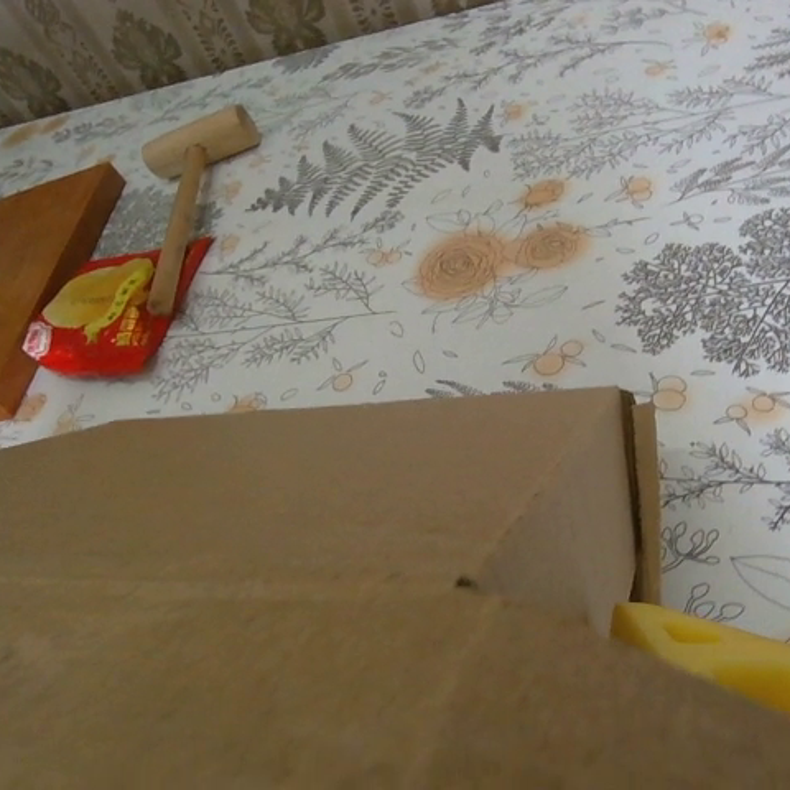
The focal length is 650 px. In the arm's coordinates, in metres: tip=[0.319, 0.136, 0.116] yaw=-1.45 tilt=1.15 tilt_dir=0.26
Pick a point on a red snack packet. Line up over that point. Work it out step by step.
Red snack packet: pixel (96, 329)
Spot straight below the gripper: (585, 762)
Gap right in the picture ≈ -0.214 m
Gap up in the picture ≈ 0.201 m
Picture right, in the arm's axes = (cos(yaw), sin(yaw)) = (cos(-1.45), sin(-1.45)) = (0.121, -0.993)
Picture up, in the arm's axes = (-sin(yaw), cos(yaw)) = (0.993, 0.121)
Move = gap right × picture right + gap up × picture up = -0.214 × (0.121, -0.993) + 0.201 × (0.993, 0.121) = (0.174, 0.237) m
New position = tip + move = (0.319, 0.136) + (0.174, 0.237) = (0.493, 0.373) m
Distance to move = √(0.174² + 0.237²) = 0.294 m
Already lined up (within 0.02 m)? 0.294 ≥ 0.02, so no
